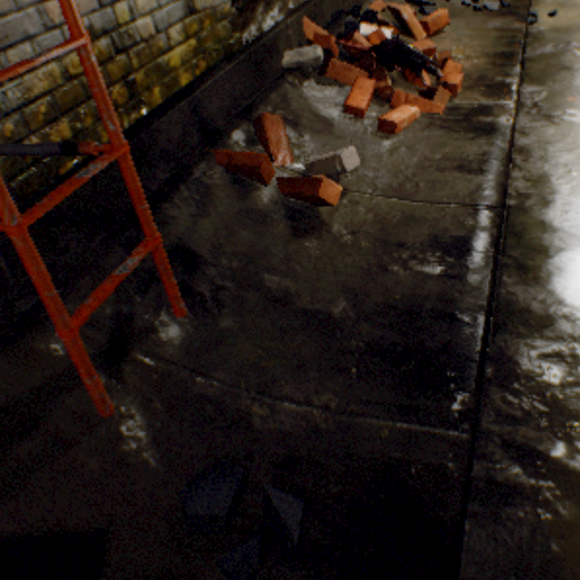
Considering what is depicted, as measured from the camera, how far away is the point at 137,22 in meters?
2.60

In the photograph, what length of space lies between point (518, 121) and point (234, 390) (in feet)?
8.62

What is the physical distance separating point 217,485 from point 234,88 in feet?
7.02

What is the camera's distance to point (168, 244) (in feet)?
7.80

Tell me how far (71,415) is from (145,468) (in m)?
0.26

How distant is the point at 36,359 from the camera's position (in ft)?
6.31

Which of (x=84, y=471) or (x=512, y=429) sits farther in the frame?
(x=512, y=429)

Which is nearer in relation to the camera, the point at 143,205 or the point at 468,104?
the point at 143,205

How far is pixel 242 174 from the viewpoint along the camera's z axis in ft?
9.13

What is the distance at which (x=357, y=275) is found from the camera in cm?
240

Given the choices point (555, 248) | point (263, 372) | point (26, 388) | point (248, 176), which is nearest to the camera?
point (26, 388)

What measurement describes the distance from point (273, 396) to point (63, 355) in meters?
0.63

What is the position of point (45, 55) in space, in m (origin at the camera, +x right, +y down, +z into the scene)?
(-0.58, -0.57, 1.53)

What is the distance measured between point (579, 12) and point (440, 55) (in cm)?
220

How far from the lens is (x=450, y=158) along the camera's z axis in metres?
3.09

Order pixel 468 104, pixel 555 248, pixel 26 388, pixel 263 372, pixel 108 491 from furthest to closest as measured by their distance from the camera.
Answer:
pixel 468 104 → pixel 555 248 → pixel 263 372 → pixel 26 388 → pixel 108 491

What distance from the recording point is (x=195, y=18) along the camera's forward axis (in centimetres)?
299

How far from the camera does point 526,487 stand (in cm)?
173

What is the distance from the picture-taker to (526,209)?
111 inches

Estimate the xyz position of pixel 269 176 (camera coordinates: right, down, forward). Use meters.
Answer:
(-0.08, -0.52, 2.79)

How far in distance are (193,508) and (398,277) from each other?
1.15 m

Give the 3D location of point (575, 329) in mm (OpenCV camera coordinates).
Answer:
(1028, 140, 2153)

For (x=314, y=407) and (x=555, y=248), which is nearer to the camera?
(x=314, y=407)
